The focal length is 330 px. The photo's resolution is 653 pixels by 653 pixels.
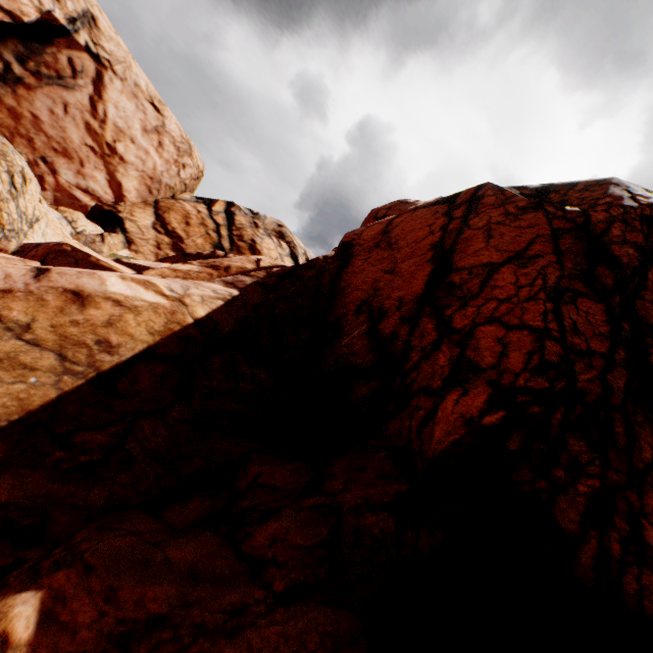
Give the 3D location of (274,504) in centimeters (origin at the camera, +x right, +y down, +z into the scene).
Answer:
(-91, 316, 580)

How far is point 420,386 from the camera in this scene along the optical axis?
26.1 ft

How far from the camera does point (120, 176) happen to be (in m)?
30.4

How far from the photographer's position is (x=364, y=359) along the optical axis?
32.8 feet

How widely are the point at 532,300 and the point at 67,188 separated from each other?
1388 inches

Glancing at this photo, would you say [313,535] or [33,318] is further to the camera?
[33,318]

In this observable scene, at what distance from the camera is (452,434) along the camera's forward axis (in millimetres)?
6746

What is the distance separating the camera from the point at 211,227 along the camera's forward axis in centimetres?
3453

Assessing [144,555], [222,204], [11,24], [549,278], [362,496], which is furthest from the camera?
[222,204]

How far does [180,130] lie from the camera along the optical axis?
114 ft

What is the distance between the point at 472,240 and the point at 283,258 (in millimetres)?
30159

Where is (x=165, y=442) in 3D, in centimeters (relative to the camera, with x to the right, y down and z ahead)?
(-332, 240, 675)

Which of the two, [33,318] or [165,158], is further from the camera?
[165,158]

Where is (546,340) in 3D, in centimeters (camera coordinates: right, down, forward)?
(472, 30, 702)

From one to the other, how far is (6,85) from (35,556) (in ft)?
113

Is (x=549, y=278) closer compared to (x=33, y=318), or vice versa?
(x=33, y=318)

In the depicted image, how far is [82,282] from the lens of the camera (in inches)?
275

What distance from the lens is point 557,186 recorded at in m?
12.7

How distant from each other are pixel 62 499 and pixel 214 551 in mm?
2788

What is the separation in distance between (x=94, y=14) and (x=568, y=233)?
3885 cm

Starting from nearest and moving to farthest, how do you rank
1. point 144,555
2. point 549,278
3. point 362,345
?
point 144,555, point 549,278, point 362,345

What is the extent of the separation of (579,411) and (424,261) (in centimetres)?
612

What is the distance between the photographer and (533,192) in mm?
13016
